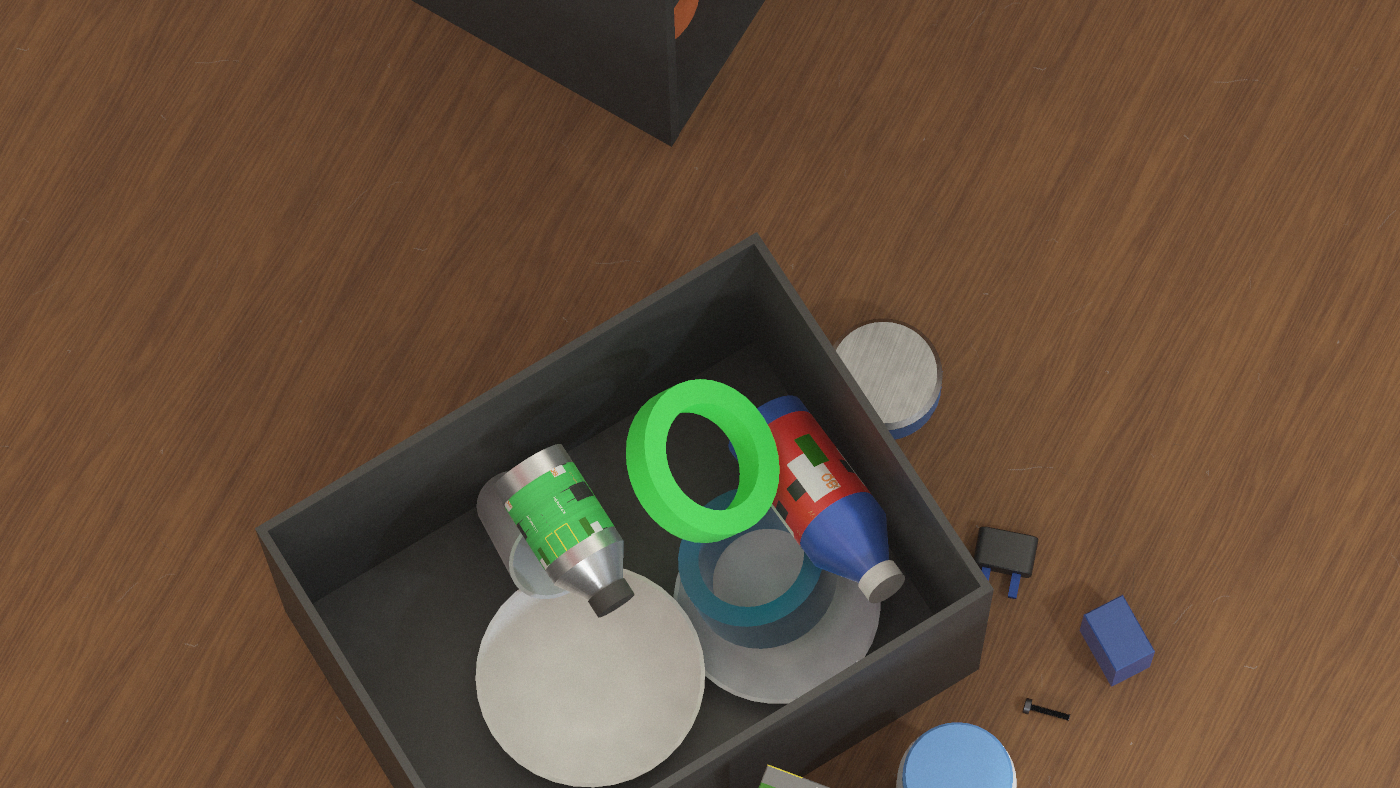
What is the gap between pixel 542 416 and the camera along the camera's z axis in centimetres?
333.1

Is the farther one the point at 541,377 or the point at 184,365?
the point at 184,365

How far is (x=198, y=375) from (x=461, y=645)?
283mm

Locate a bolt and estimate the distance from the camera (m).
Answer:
(1043,710), 3.376 m

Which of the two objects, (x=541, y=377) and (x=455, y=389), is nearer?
(x=541, y=377)

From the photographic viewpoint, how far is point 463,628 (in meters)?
3.40

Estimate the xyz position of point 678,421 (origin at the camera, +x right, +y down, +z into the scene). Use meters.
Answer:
(-0.016, 0.020, 3.449)

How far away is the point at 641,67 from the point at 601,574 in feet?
1.26

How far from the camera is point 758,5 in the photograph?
353.8cm

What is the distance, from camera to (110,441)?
345.2cm

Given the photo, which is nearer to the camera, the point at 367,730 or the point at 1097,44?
the point at 367,730

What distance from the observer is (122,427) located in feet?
11.34

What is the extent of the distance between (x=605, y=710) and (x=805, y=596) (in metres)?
0.18

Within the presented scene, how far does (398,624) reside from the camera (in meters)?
3.41

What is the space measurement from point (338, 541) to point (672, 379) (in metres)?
0.28

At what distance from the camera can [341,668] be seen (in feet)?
10.41

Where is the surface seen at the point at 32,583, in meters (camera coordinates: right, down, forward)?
(-0.482, 0.137, 3.421)

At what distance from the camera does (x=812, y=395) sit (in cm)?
337.0

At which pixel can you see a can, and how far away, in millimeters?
[894,371], 3425 millimeters
